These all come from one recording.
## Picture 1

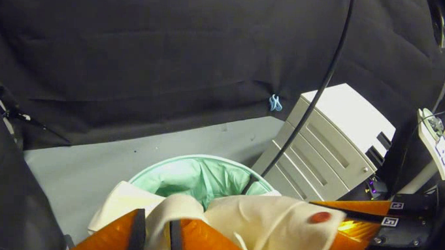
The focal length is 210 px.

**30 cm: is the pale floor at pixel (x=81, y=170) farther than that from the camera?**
yes

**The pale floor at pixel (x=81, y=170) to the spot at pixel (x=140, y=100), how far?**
44.1 cm

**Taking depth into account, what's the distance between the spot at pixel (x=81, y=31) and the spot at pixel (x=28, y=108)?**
44.6 cm

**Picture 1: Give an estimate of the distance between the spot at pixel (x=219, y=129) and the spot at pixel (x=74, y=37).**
88.7 cm

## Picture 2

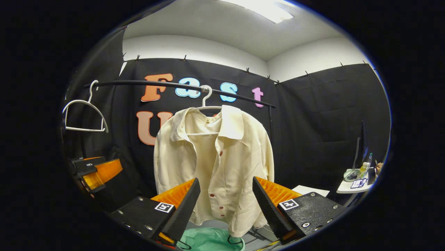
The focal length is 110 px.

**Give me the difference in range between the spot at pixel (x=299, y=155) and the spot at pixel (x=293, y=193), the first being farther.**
104.0 cm

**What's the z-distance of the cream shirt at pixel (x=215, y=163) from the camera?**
32.3 cm

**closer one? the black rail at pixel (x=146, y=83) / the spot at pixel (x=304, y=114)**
the black rail at pixel (x=146, y=83)

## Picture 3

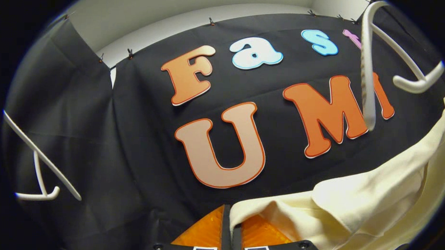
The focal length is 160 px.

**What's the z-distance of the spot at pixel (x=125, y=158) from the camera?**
58.3 cm

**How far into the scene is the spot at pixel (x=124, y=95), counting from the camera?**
67.4 cm

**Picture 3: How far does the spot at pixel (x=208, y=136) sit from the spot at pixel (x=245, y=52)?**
43.2 cm

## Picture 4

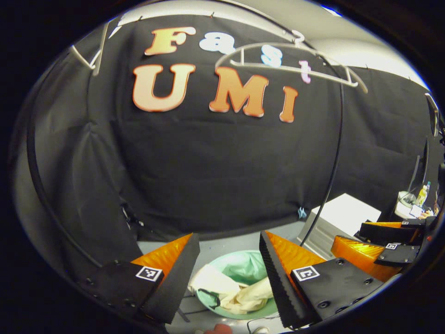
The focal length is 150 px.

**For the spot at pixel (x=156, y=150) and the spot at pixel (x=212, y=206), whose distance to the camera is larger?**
the spot at pixel (x=212, y=206)

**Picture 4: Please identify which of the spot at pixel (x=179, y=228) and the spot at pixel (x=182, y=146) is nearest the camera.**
the spot at pixel (x=182, y=146)

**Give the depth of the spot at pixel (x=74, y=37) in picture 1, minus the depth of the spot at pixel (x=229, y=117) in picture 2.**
14.7 cm

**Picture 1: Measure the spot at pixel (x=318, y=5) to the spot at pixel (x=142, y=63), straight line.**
83.4 cm

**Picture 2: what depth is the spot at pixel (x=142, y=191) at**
68.3 cm

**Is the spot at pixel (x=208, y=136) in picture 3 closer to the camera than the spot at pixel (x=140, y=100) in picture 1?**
yes

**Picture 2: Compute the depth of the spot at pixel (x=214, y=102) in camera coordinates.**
101.8 cm

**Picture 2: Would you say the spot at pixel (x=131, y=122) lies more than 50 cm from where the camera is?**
yes

